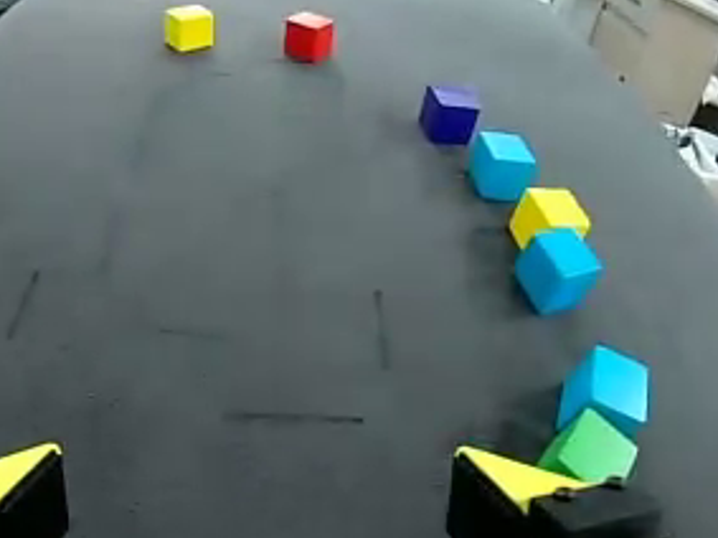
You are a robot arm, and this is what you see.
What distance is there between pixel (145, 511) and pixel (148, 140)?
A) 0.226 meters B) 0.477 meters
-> A
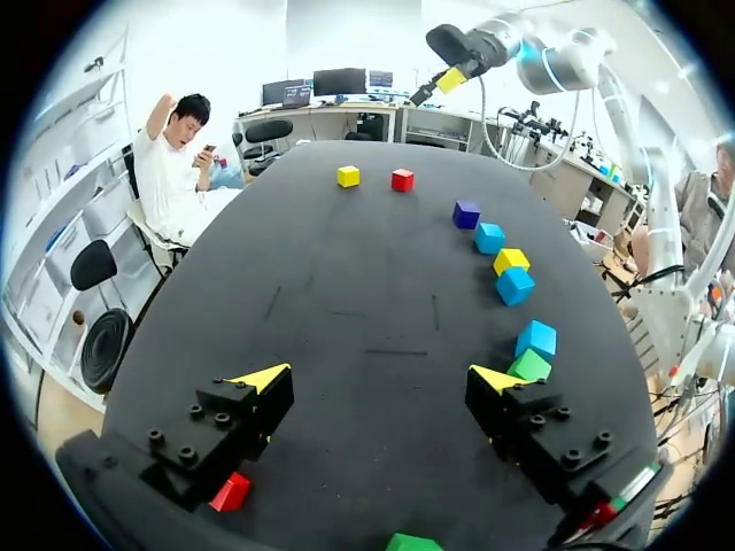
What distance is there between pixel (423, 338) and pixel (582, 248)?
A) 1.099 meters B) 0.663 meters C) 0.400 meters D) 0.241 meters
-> C
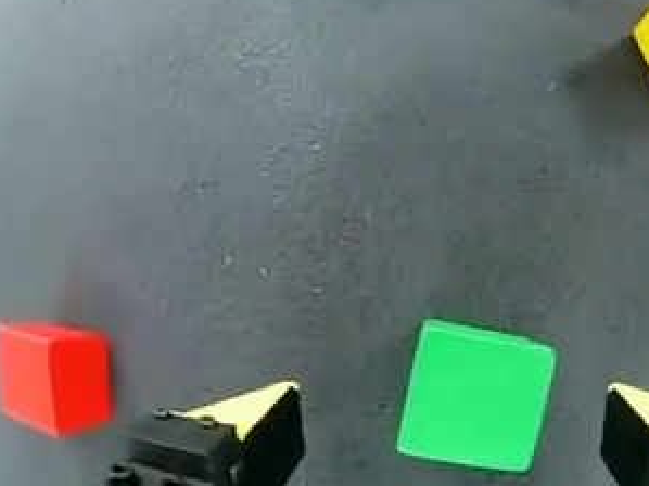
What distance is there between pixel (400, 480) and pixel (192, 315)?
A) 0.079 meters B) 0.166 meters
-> A
